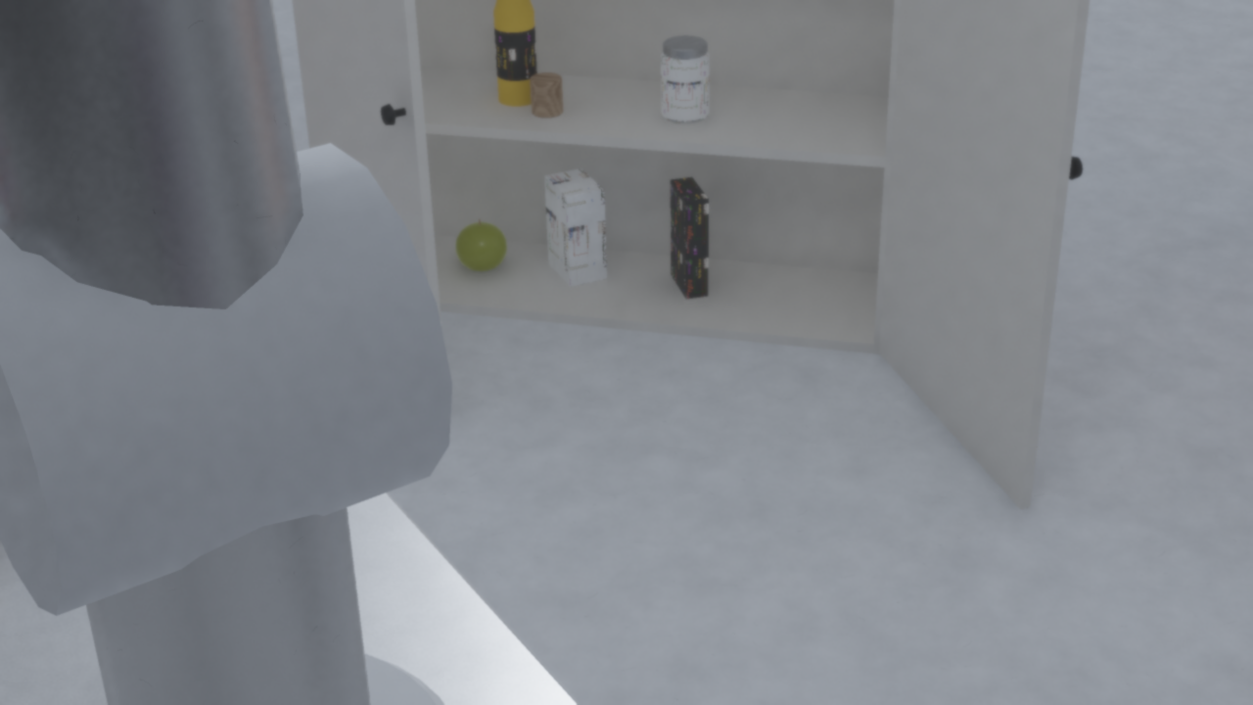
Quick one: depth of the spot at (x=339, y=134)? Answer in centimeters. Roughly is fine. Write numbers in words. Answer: two hundred forty-two centimetres
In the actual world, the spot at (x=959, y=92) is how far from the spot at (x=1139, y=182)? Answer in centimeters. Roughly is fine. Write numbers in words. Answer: one hundred two centimetres
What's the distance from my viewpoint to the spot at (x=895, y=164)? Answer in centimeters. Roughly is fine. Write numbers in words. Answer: two hundred thirty-five centimetres
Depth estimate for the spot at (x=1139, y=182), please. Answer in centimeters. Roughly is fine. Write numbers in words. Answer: three hundred three centimetres
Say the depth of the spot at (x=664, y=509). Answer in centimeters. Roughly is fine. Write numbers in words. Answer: two hundred eighteen centimetres
